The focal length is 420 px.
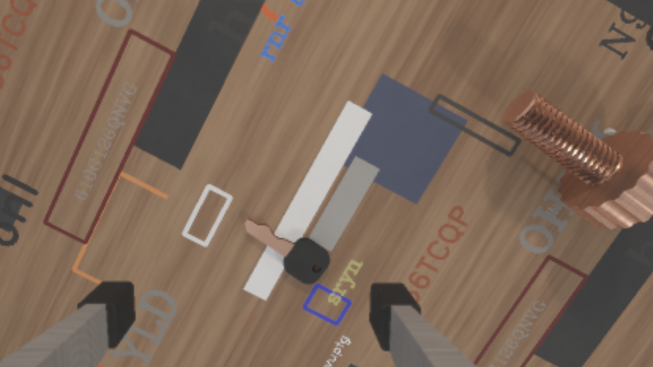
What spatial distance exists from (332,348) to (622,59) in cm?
18.2

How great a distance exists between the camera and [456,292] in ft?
0.68

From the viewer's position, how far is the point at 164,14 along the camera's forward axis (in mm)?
170

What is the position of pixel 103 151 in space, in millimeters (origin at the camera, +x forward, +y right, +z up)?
(177, -102, 14)

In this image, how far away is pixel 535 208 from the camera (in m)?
0.20

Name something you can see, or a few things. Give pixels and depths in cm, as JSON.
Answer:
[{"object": "bolt", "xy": [601, 170], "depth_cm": 17.4}, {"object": "key", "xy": [294, 252], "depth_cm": 19.1}]

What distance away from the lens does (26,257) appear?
0.18 m

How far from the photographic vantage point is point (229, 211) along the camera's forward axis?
0.617 feet

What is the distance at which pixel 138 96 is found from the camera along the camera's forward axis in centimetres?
17.4

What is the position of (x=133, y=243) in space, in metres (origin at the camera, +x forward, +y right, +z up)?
(0.186, -0.092, -0.028)

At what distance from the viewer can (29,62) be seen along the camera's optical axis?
167 mm

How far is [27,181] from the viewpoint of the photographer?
0.577ft

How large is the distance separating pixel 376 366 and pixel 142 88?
0.563 feet
